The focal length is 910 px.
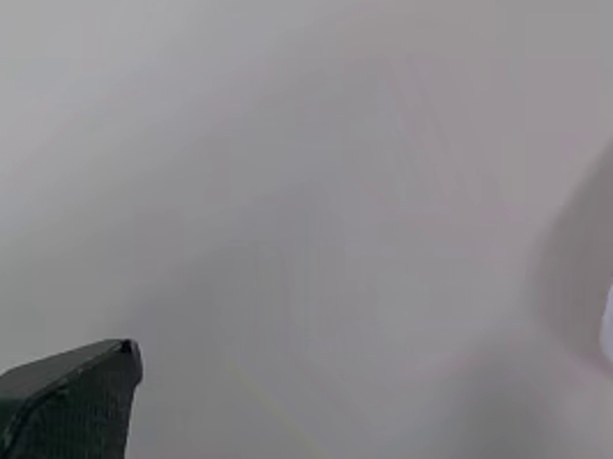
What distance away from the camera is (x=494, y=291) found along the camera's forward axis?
0.185 meters

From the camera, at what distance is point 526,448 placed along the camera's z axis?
156mm

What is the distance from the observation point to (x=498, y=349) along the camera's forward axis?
17.3 centimetres

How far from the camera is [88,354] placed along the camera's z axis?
0.310 ft

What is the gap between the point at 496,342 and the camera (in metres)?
0.175

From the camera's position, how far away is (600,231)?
197mm

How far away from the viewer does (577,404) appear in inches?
6.39

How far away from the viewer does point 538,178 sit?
21.1cm
